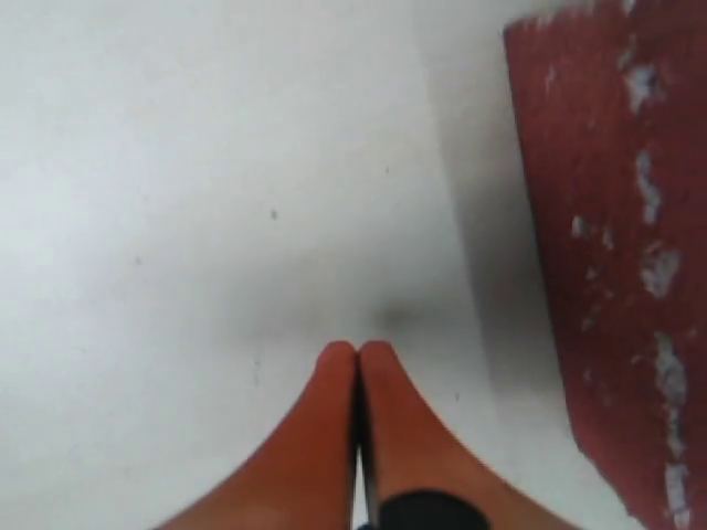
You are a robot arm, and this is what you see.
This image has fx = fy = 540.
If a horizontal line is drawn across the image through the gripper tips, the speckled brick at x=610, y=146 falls above it.
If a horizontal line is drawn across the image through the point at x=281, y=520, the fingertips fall above it.
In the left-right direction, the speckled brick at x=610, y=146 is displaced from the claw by 4.4 cm right.
